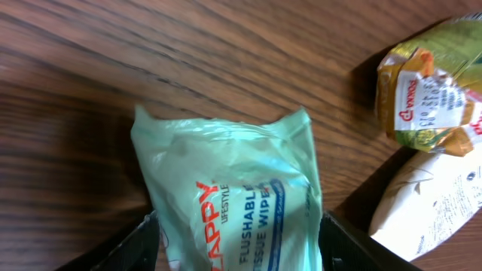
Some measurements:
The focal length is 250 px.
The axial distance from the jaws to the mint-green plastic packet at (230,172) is 16mm.
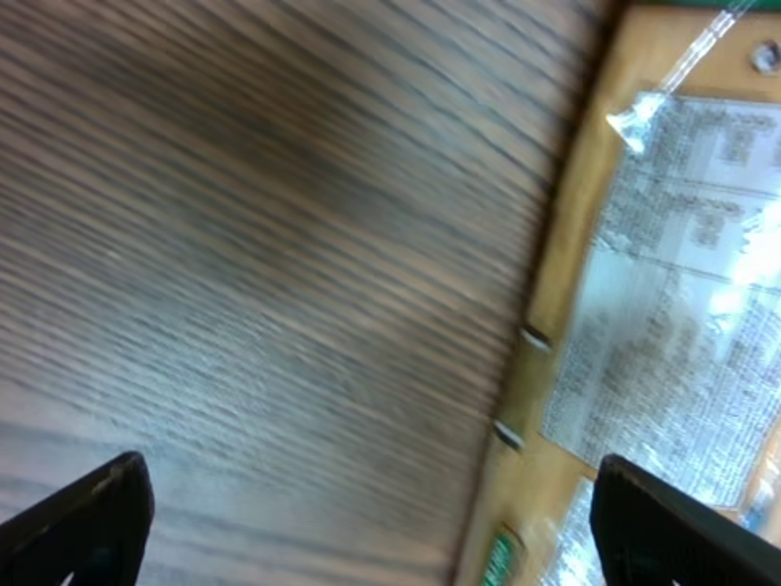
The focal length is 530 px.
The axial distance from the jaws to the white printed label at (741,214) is 24mm.
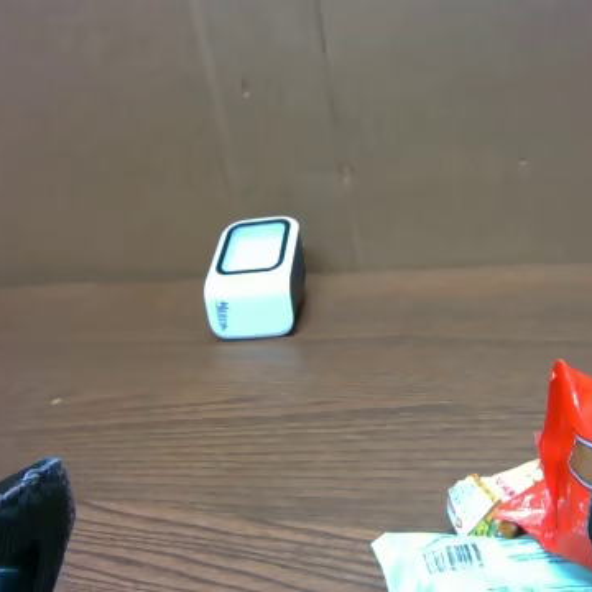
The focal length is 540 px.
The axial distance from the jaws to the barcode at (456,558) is 79mm.
